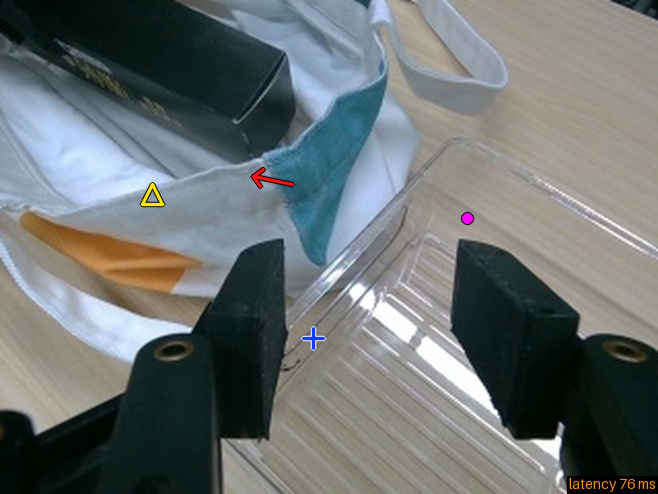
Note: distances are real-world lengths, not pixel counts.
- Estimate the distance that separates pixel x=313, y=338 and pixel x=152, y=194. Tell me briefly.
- 10.6 centimeters or so.
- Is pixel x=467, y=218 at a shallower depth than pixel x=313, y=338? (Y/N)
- N
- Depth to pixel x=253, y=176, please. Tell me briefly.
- Approximately 16.5 centimeters.
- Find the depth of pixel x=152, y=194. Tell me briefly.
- Pixel x=152, y=194 sits about 17.3 centimeters away.
